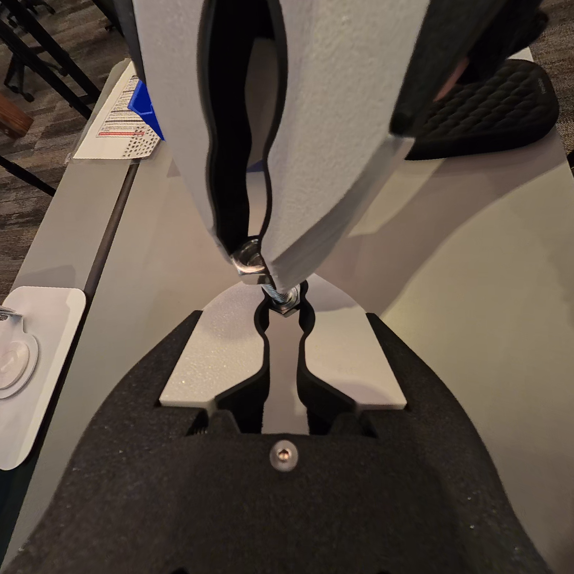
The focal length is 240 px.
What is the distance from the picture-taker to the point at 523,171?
0.262m

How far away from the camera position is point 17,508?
0.883ft

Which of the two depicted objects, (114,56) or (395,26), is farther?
(114,56)

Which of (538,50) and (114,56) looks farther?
(114,56)

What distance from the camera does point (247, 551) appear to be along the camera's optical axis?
3.8 centimetres

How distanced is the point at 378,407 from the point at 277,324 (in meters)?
0.210

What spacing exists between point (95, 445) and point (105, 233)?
43.0 centimetres

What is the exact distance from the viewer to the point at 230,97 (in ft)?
0.203

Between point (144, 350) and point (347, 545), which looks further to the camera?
point (144, 350)

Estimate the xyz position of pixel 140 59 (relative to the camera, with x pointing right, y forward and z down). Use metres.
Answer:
(-0.037, 0.061, -0.058)

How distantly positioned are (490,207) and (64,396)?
54.8 centimetres

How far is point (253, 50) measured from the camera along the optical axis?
0.065 metres

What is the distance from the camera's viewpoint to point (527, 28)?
4.3cm

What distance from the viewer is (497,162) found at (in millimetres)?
273

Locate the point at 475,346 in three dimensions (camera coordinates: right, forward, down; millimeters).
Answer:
(173, 221, 54)

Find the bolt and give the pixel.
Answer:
[275,294]

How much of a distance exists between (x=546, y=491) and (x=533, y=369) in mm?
88

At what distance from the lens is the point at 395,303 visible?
249mm
